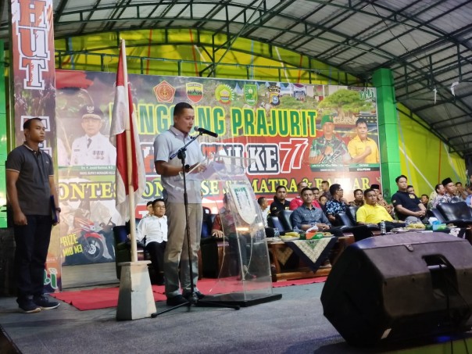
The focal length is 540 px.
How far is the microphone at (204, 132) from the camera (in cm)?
351.4
